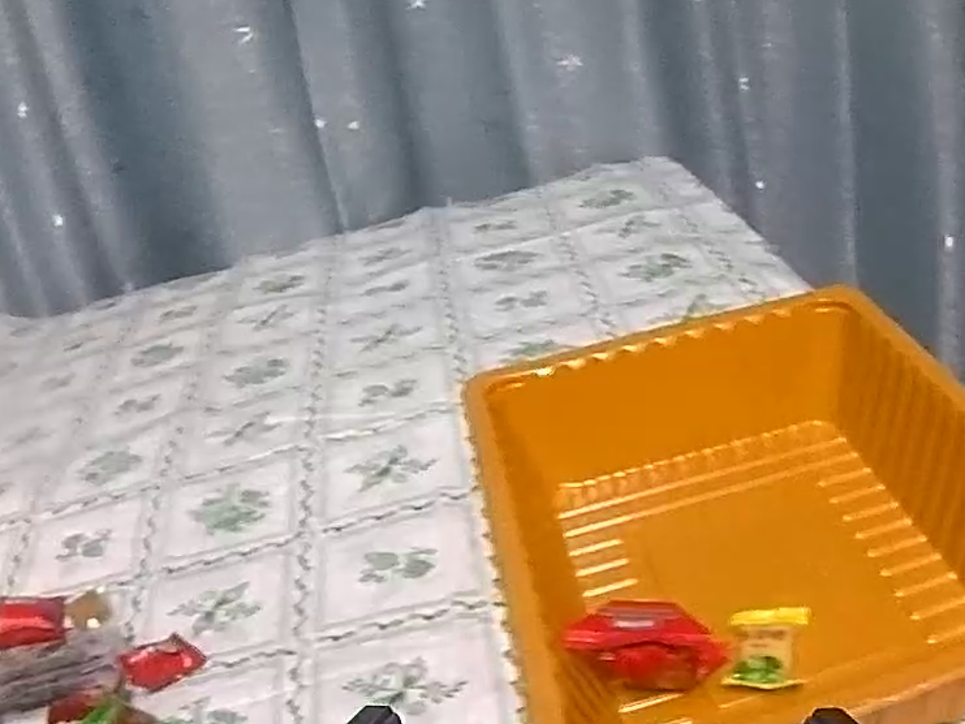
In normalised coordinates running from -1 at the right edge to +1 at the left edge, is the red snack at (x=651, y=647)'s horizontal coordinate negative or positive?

negative

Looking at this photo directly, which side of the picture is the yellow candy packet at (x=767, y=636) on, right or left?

right

